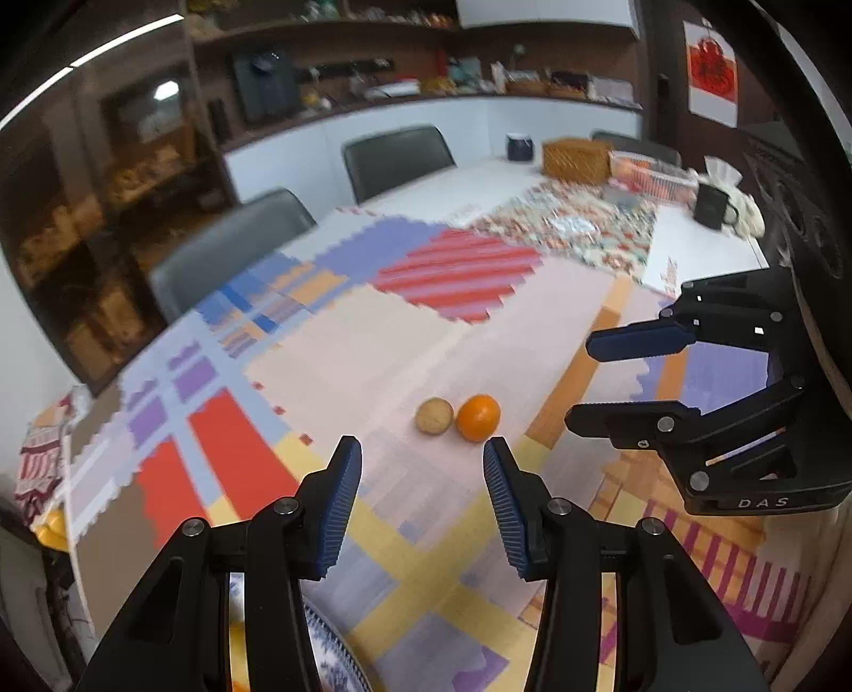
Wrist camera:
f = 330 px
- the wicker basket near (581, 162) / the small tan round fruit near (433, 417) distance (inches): 29.9
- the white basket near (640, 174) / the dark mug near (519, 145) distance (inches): 15.3
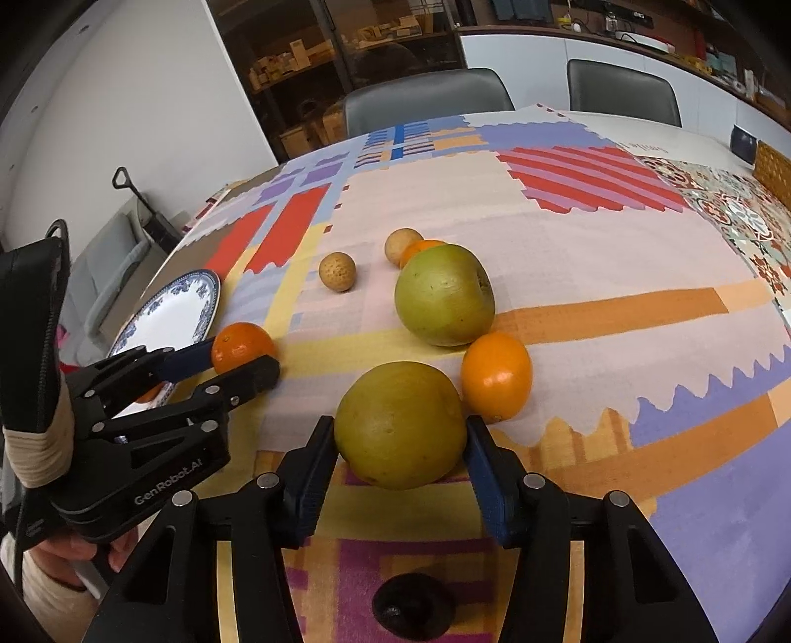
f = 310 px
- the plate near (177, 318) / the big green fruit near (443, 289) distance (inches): 11.1
